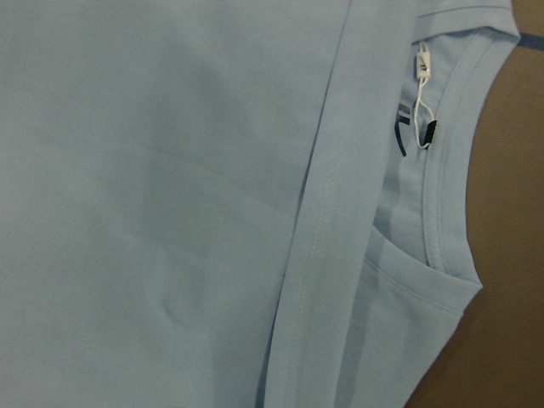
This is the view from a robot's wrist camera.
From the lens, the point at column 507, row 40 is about 250 millimetres away.
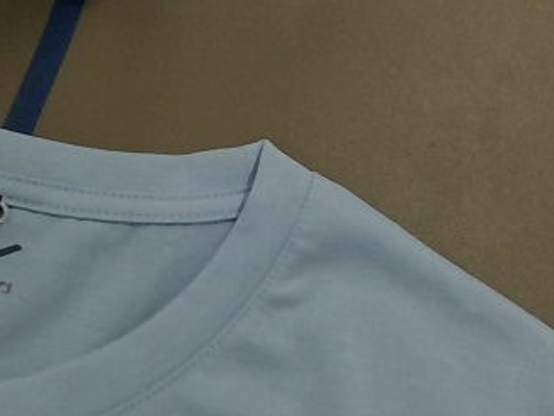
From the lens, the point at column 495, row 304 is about 250 millimetres away.
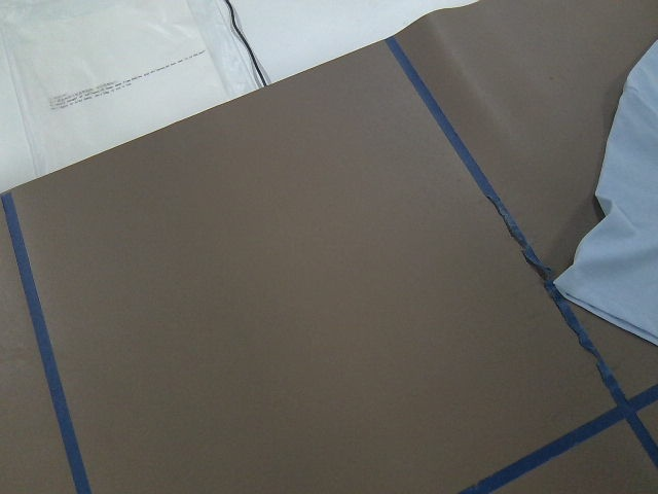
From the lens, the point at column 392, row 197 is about 434 millimetres away.
